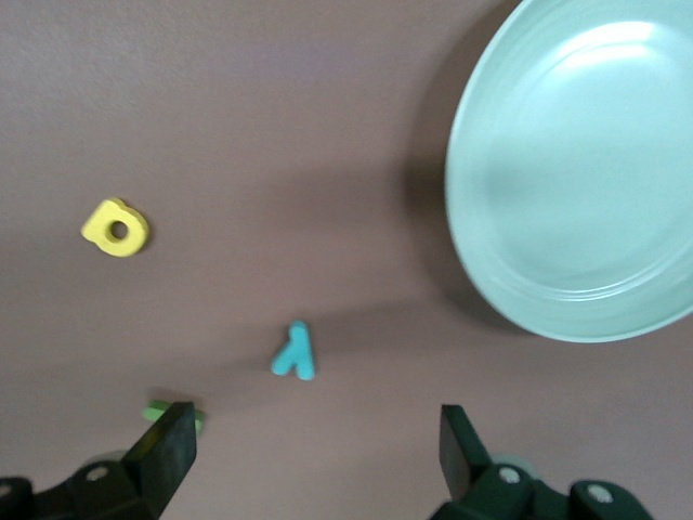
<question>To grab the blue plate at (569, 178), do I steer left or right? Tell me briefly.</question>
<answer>The answer is right.</answer>
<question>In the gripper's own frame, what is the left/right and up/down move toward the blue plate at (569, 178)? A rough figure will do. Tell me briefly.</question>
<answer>Shift 13 centimetres to the right and 10 centimetres up.</answer>
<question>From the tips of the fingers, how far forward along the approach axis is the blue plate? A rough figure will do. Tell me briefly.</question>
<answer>7 centimetres more.</answer>
